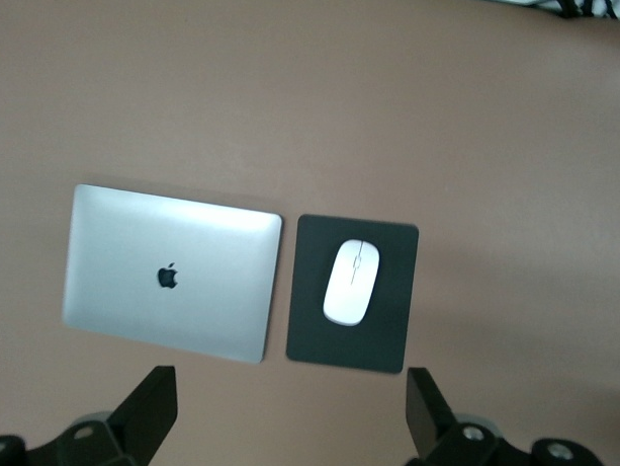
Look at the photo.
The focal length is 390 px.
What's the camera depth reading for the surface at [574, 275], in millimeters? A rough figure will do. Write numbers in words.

five hundred eight millimetres

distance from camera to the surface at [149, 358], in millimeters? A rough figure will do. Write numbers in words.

five hundred seventy-three millimetres

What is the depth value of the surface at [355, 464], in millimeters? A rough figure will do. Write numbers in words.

five hundred fifty millimetres

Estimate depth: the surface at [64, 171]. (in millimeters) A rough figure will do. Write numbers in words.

five hundred seventy-two millimetres

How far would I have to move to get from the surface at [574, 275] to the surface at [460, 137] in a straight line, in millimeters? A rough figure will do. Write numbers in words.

two hundred thirty-seven millimetres

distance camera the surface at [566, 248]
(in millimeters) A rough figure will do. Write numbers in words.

five hundred eight millimetres

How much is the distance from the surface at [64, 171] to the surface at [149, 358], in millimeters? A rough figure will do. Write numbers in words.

two hundred ninety-eight millimetres

